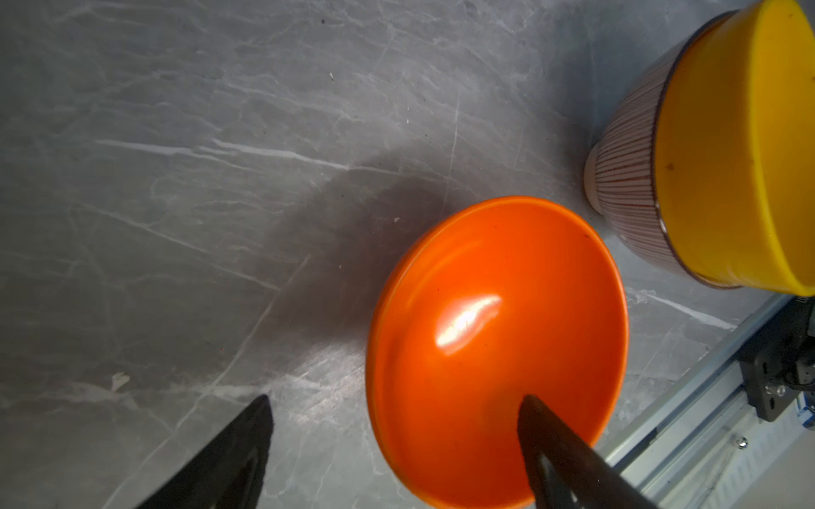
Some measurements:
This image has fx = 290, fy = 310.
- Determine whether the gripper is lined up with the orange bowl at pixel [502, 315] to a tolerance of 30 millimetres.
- no
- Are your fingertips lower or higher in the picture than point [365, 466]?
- In the picture, the fingertips appear higher than point [365, 466].
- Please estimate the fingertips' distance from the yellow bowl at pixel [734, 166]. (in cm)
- Something like 13.6 centimetres.
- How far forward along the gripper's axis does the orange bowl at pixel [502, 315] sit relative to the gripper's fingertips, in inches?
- 2.0 inches along the approach axis.
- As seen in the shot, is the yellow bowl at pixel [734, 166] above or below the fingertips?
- The yellow bowl at pixel [734, 166] appears above the fingertips in the shot.
